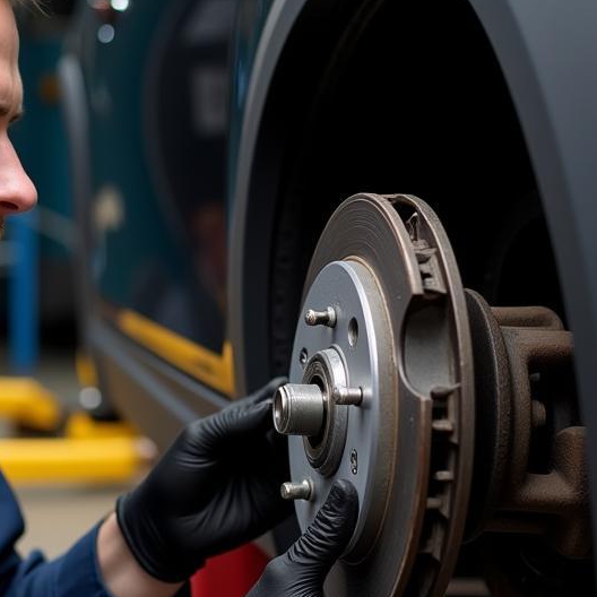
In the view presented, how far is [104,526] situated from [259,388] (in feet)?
0.70

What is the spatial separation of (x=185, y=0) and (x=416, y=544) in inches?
31.3

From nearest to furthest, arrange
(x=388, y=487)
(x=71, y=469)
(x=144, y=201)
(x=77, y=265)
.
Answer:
(x=388, y=487), (x=144, y=201), (x=77, y=265), (x=71, y=469)

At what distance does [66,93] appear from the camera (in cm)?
236

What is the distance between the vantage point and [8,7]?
1130 millimetres

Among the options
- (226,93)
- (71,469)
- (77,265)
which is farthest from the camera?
(71,469)

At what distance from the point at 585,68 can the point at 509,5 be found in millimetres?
69

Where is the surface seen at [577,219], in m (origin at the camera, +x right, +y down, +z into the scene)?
(0.14, -0.04, 0.71)

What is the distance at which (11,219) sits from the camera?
17.3 ft

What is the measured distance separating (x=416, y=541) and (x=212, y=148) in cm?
62

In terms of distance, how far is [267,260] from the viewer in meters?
1.14

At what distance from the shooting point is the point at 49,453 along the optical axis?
308 centimetres

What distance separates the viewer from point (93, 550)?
1.26 metres

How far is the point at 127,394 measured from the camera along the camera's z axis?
6.25ft

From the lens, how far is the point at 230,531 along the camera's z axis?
3.90ft

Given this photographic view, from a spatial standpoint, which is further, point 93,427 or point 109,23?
point 93,427

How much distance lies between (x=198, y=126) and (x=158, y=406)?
0.37 meters

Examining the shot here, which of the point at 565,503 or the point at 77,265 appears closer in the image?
the point at 565,503

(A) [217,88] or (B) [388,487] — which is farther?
(A) [217,88]

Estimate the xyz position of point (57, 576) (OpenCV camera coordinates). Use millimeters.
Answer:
(-216, 248, 1273)

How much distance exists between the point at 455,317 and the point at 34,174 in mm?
5568

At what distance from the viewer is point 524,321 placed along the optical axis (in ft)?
3.08

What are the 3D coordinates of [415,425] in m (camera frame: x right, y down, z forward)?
(0.07, 0.07, 0.82)
